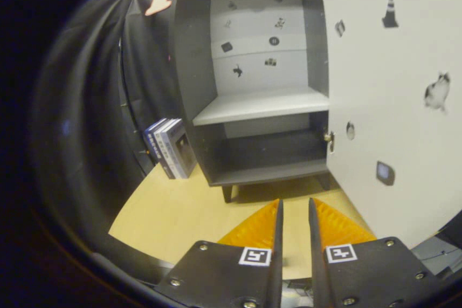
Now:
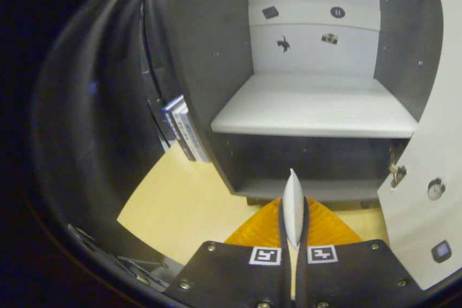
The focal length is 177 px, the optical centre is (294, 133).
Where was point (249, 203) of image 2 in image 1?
[227, 200]
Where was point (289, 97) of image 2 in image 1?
[244, 102]
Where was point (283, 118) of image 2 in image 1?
[240, 111]
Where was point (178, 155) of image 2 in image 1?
[158, 176]
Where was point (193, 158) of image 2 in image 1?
[173, 176]
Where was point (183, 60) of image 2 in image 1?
[179, 75]
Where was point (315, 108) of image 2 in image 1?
[261, 104]
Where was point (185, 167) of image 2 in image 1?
[165, 186]
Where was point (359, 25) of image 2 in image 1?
[291, 48]
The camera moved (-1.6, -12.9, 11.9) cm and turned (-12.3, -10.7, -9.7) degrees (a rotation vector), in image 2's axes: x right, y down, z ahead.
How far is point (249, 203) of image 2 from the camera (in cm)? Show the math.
Match in image 1: (227, 200)
Lens distortion: too large to triangulate
Estimated depth ≈ 46.1 cm
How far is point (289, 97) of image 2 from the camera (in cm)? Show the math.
Match in image 1: (244, 102)
Lens distortion: too large to triangulate
Estimated depth ≈ 32.3 cm
